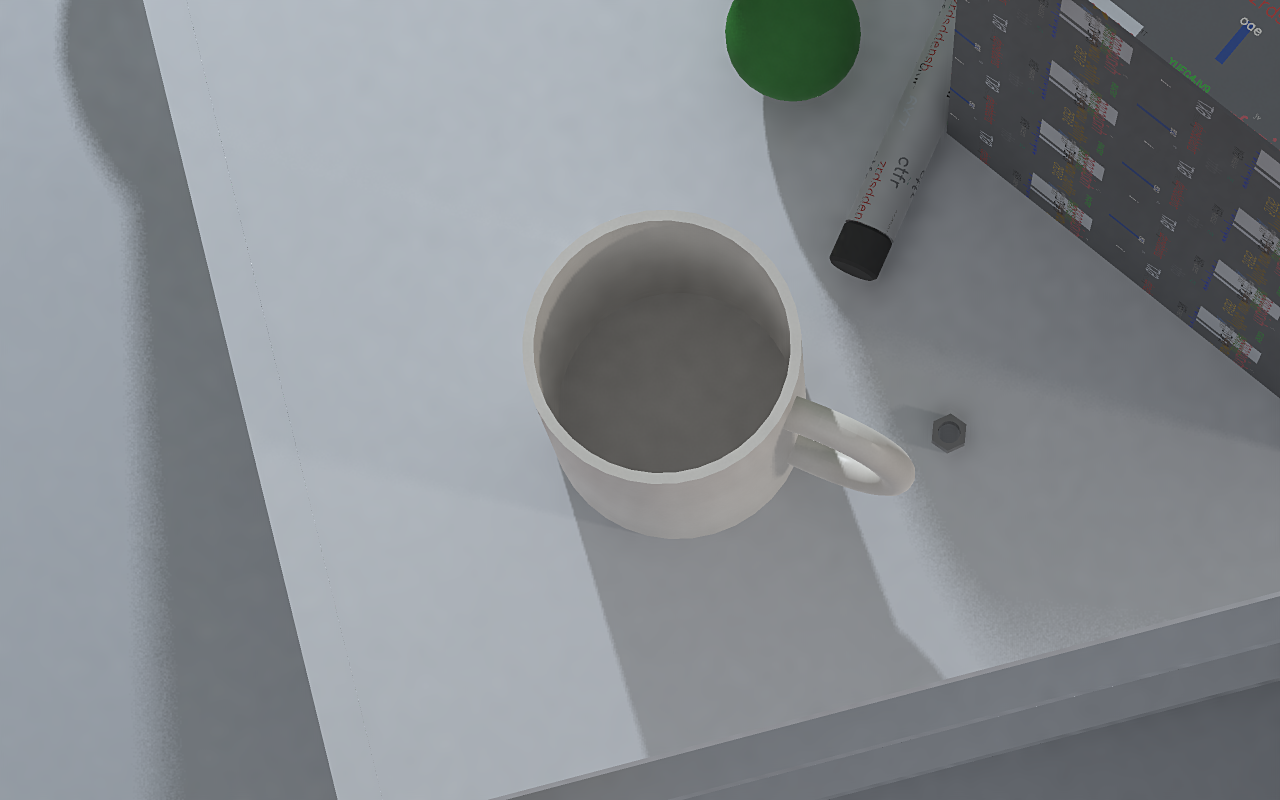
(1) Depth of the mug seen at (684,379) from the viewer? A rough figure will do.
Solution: Somewhere near 1.2 metres.
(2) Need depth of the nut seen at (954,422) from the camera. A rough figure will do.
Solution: I'd say 1.2 metres.
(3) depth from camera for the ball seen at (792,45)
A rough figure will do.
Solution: That's 1.2 metres.
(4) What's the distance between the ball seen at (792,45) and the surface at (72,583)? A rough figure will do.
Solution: Close to 0.4 metres.
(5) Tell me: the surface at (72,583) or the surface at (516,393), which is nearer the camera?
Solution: Pretty sure it's the surface at (516,393).
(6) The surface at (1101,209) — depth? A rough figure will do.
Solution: I'd say 1.2 metres.
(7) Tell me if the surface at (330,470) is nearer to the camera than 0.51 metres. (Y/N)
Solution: N
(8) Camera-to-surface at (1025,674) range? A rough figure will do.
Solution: I'd estimate 1.3 metres.
